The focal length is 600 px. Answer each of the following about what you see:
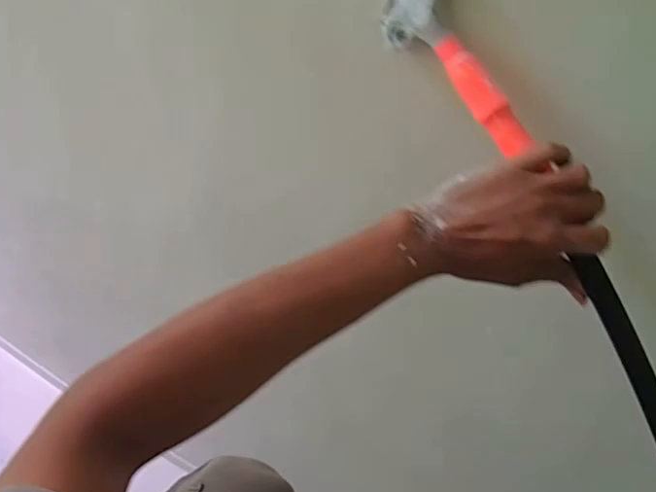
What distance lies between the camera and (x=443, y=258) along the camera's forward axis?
16.32 inches

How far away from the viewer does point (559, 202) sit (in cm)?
40.2

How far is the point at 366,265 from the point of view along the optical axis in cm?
39.7

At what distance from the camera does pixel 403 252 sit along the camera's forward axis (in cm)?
40.6

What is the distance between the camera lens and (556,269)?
42.4cm

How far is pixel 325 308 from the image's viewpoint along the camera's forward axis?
38.8 cm

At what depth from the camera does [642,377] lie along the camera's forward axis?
1.351 ft
